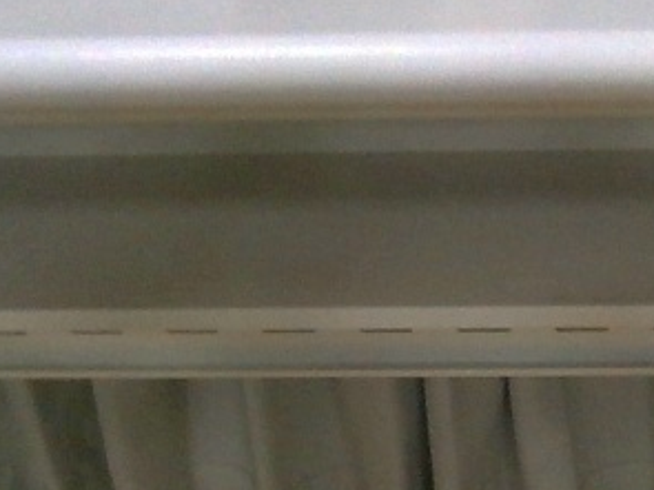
Q1. Find the depth of the point at [180, 109]. In inches, please.
A1. I'd estimate 13.4 inches.

Q2. In this picture, how far from the camera is the point at [140, 460] (inches)?
A2. 36.0 inches from the camera.

Q3. Which is farther away in this picture, the point at [384, 488] or the point at [202, 98]?
A3. The point at [384, 488].

Q4. What's the depth of the point at [18, 468] in this frame (inches)?
A4. It's roughly 39.9 inches from the lens.

Q5. Camera distance of the point at [191, 83] (inches)?
A5. Depth: 13.1 inches.

Q6. Distance from the point at [202, 98] to the point at [18, 468] (inches)?
A6. It comes to 31.4 inches.

Q7. depth of the point at [546, 482]
In inches, please.
A7. About 34.4 inches from the camera.

